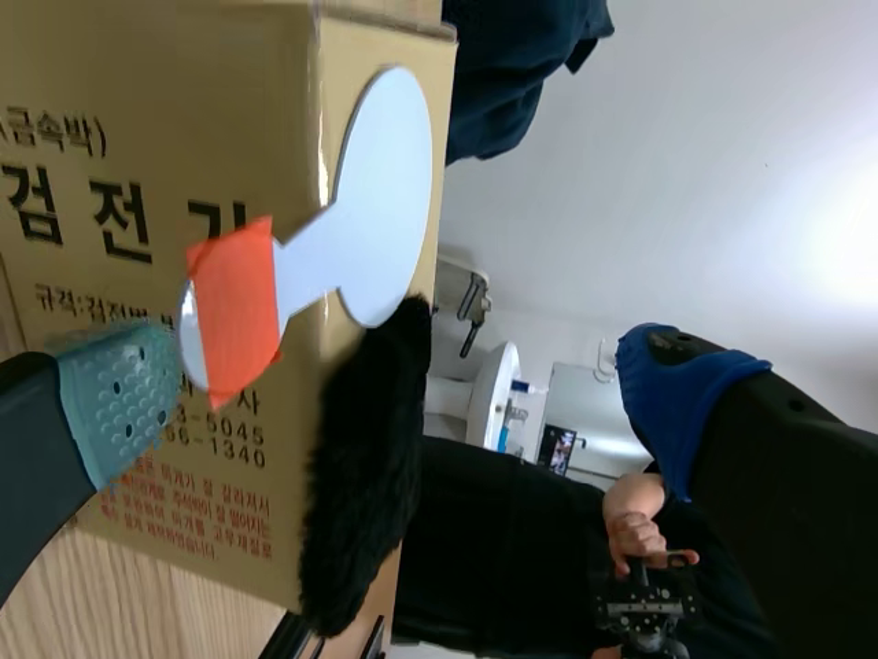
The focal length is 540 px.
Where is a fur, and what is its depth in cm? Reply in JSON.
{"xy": [364, 468], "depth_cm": 15.1}
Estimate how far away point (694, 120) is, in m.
1.316
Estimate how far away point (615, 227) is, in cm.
182.1
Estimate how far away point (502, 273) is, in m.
2.384
